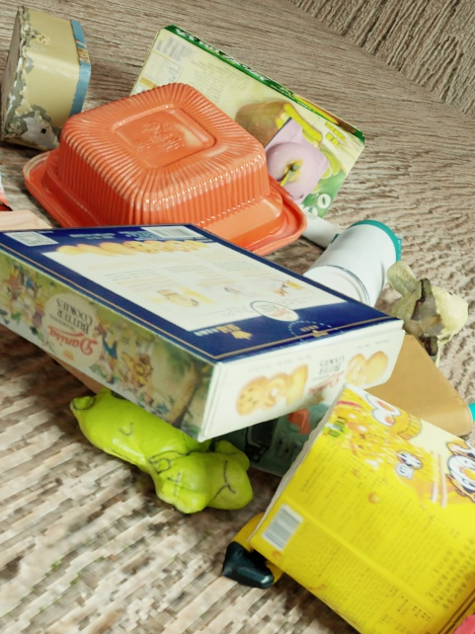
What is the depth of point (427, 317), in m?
0.771
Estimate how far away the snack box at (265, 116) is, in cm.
96.2
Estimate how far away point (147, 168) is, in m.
0.652
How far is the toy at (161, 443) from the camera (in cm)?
49.8
